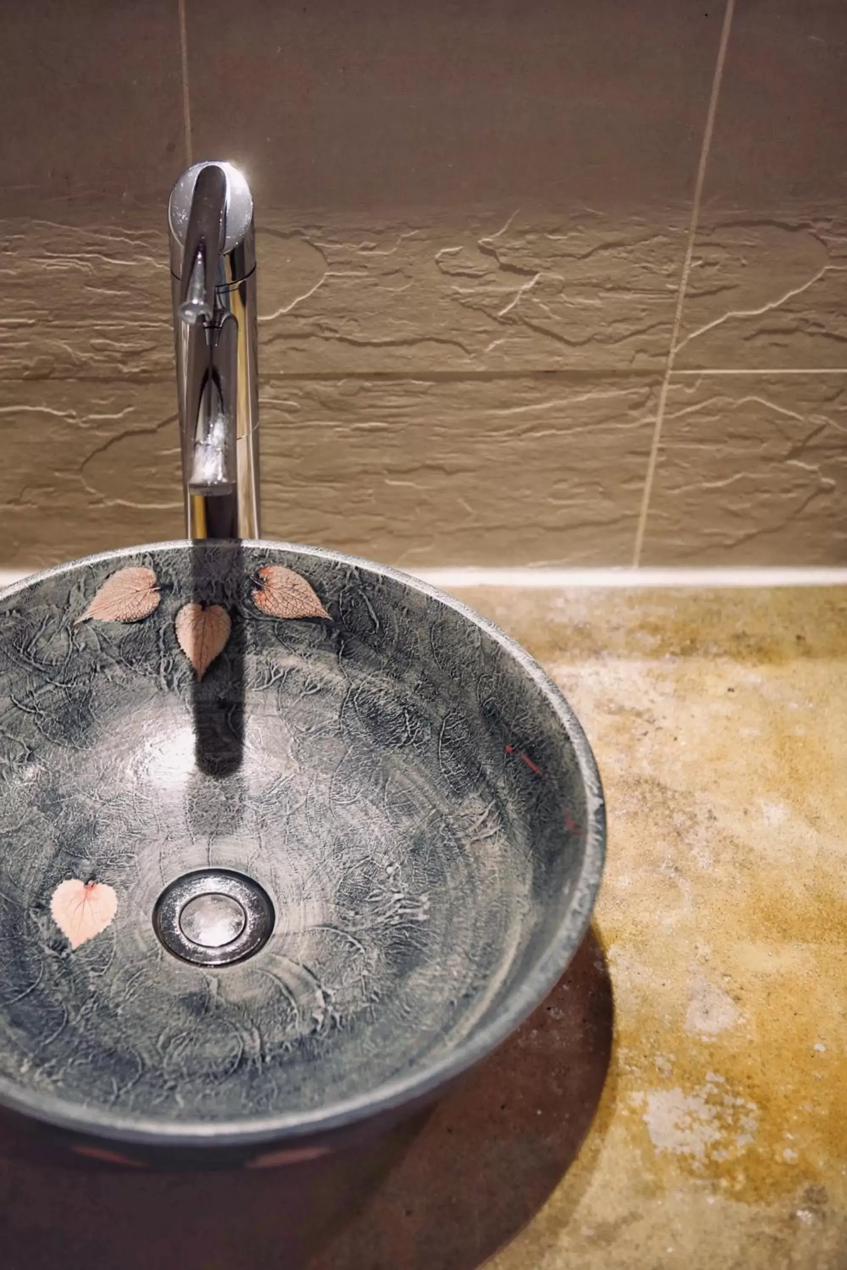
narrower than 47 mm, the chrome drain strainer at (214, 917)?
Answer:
No
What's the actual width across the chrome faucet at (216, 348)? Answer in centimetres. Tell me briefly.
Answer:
The chrome faucet at (216, 348) is approximately 4.1 cm in width.
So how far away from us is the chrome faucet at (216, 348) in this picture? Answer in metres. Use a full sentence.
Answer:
The chrome faucet at (216, 348) lies at roughly 0.945 m from the camera.
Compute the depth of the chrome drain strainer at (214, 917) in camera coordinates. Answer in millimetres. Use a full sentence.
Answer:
The range from the camera to the chrome drain strainer at (214, 917) is 984 mm.
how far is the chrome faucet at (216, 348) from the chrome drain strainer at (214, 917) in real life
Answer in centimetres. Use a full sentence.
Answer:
In the real scene, the chrome drain strainer at (214, 917) and the chrome faucet at (216, 348) are separated by 31.4 cm, point to point.
